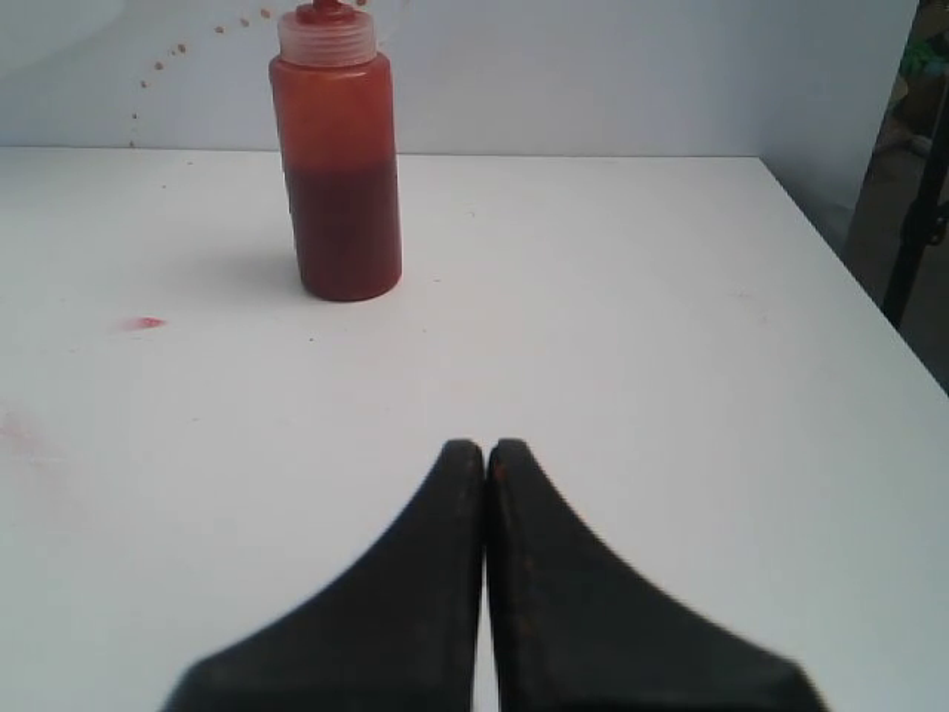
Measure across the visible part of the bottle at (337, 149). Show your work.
Actual span ≈ 6.8 cm
Opposite edges: (281, 158), (393, 142)
Span in the image = √((393 − 281)² + (158 − 142)²) = 113 px
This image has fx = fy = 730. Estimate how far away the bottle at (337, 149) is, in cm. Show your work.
Depth = focal length × actual span ÷ span in the image = 730 × 6.8 ÷ 113 = 43.9 cm
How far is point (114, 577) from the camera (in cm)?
30.9
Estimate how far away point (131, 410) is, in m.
0.397
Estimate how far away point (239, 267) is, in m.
0.524
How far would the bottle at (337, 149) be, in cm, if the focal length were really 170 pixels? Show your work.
Depth = focal length × actual span ÷ span in the image = 170 × 6.8 ÷ 113 = 10.2 cm
